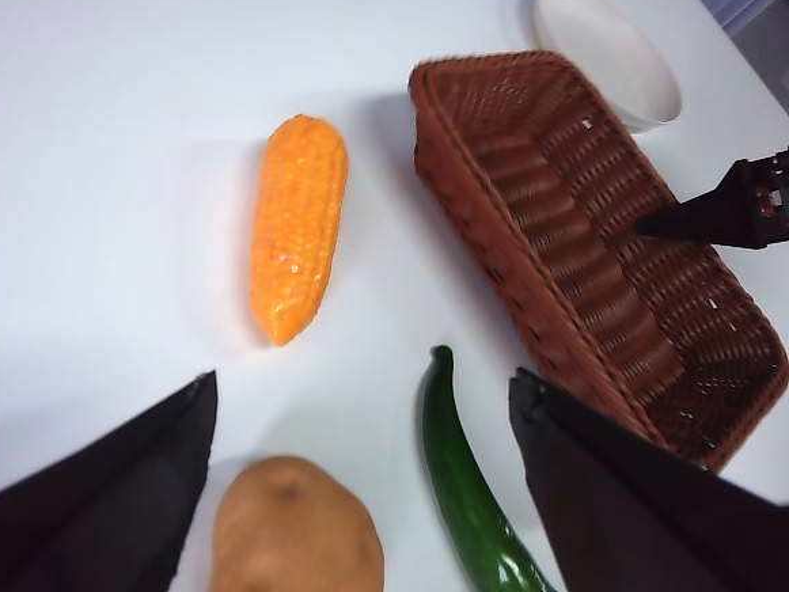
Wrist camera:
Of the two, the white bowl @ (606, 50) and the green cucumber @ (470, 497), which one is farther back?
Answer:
the white bowl
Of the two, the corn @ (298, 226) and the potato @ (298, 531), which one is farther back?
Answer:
the corn
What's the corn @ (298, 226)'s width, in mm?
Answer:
44 mm
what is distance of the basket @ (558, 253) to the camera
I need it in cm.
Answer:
44 cm
